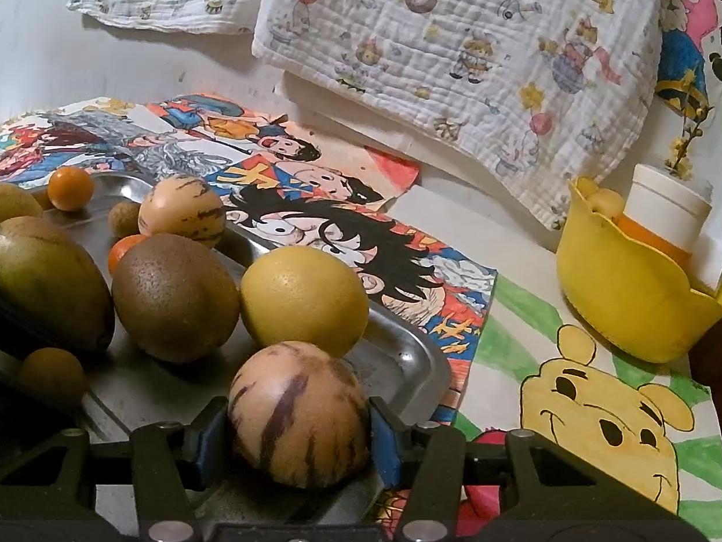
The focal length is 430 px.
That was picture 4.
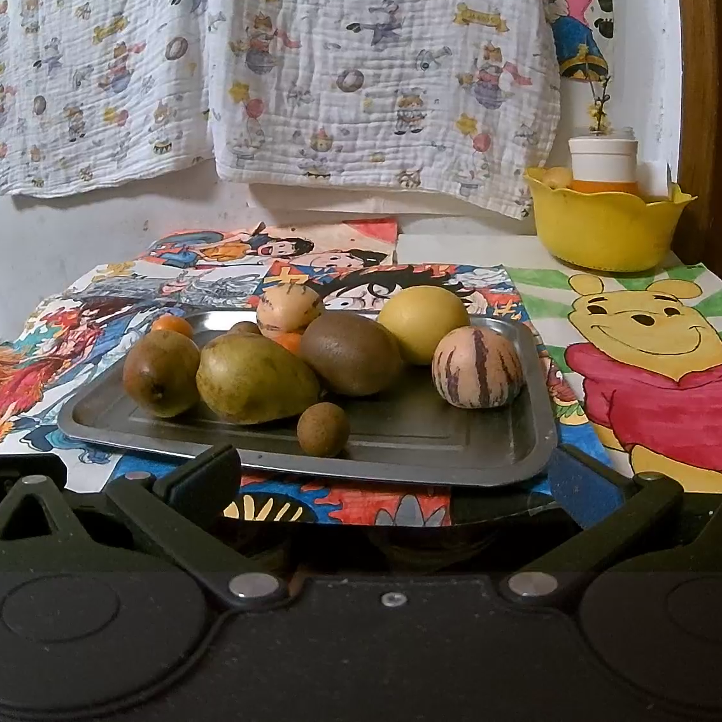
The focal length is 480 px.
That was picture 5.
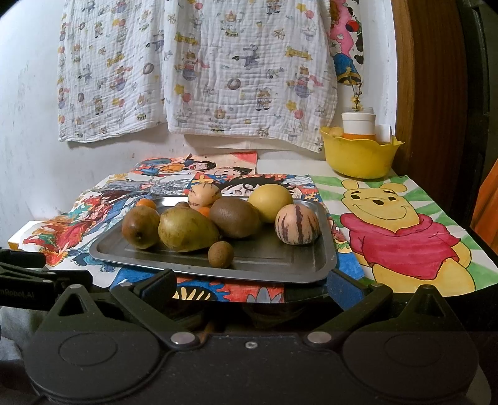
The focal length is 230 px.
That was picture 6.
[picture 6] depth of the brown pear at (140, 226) It's roughly 9.5 inches from the lens.
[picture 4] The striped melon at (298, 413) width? 1.6 inches or so.
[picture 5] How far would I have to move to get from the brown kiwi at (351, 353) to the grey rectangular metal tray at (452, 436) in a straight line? Close to 3.0 inches.
